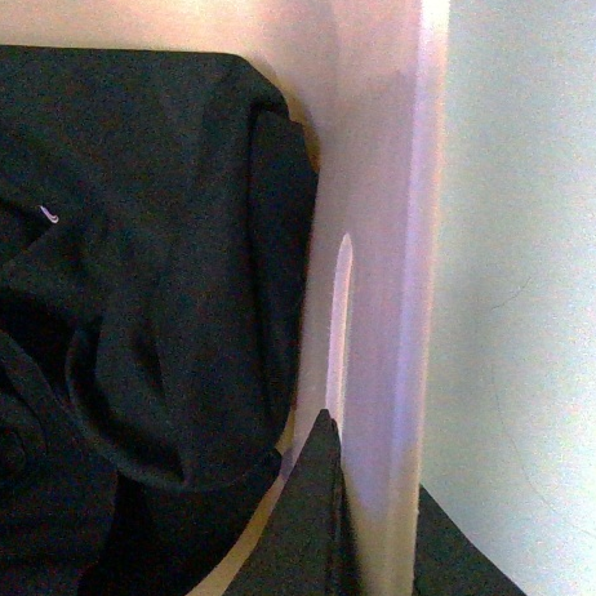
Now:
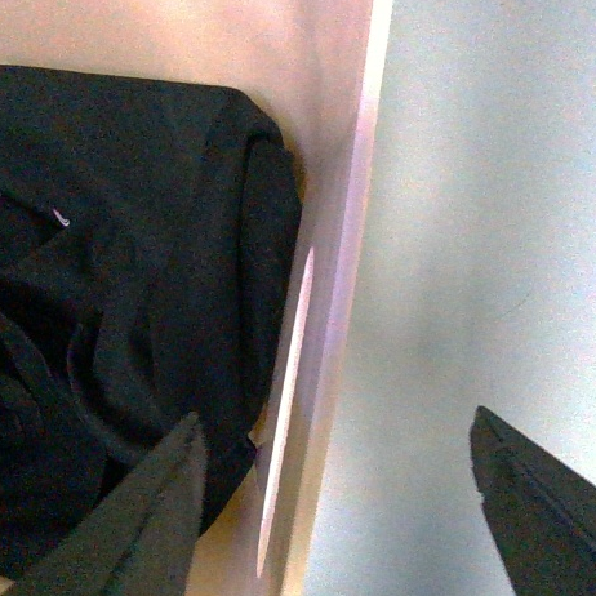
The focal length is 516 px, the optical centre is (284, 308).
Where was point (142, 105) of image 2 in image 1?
[131, 83]
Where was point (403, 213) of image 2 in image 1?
hidden
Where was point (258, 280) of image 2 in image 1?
[274, 272]
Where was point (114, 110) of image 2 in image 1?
[100, 91]
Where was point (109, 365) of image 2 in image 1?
[111, 374]
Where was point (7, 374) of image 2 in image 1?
out of view
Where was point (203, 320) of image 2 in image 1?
[215, 321]
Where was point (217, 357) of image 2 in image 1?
[233, 361]
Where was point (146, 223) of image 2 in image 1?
[143, 216]
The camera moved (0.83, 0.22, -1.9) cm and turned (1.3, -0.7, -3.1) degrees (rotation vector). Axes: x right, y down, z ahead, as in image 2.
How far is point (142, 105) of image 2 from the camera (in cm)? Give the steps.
Same point in image 1: (131, 83)
Lens distortion: small
Without the rotation = (131, 83) rotated by (-1.3, 0.7, 3.1) degrees = (151, 90)
Shift in y = 90 − 105 = -15 px
Pixels from centre = 90 − 308 = -218 px
Depth = (focal length × move down − pixels from centre × move ahead) / shift = (516 × 0.22 − (-218) × (-1.9)) / (-15) = (113.52 − 414.2) / (-15) = -300.68 / (-15) = 20.0 cm
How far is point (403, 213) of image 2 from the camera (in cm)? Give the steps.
Same point in image 1: hidden, so can't triangulate
Depth by eye ≈ 29.3 cm
